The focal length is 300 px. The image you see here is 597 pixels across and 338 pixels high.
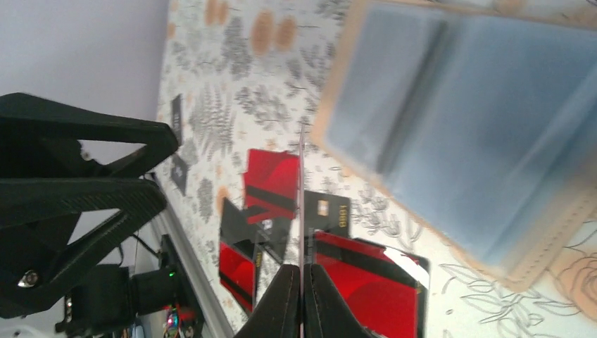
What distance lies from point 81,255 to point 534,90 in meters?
0.202

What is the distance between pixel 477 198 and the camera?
5.61 inches

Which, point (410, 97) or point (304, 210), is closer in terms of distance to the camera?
point (410, 97)

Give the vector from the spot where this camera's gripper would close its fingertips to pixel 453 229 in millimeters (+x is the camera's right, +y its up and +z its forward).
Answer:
(76, 5, 57)

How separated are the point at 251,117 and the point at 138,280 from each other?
1.032ft

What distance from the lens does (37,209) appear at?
0.106m

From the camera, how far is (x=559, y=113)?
119mm

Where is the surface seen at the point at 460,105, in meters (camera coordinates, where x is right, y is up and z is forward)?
(0.080, 0.033, 0.149)

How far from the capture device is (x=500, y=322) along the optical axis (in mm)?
136

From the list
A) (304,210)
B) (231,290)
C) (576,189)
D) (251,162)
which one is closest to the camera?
(576,189)

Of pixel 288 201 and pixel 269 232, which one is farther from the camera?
pixel 269 232

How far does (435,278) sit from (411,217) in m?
0.034

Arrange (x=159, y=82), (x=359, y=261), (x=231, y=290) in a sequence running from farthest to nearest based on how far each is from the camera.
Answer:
1. (x=159, y=82)
2. (x=231, y=290)
3. (x=359, y=261)

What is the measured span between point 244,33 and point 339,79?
161 millimetres

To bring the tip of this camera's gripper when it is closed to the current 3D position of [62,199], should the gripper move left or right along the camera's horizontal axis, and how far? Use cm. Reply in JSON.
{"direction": "left", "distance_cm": 8.7}

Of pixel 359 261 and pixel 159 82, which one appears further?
pixel 159 82

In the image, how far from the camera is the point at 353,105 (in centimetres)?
20.4

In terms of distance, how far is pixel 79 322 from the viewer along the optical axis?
36.9 centimetres

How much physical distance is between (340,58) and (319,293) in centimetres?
18.0

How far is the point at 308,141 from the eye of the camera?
9.49 inches

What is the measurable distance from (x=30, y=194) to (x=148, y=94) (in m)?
0.576

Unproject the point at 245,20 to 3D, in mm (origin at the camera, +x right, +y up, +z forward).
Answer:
(-58, 161, 319)

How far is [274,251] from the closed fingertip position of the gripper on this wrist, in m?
0.190

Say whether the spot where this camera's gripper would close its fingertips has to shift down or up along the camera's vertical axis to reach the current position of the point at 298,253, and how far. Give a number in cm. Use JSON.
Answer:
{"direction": "down", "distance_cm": 3.4}

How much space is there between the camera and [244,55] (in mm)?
322

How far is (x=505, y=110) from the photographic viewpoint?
13.4 cm

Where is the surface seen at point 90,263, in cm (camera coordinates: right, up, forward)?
(-9.0, -3.9, 12.8)
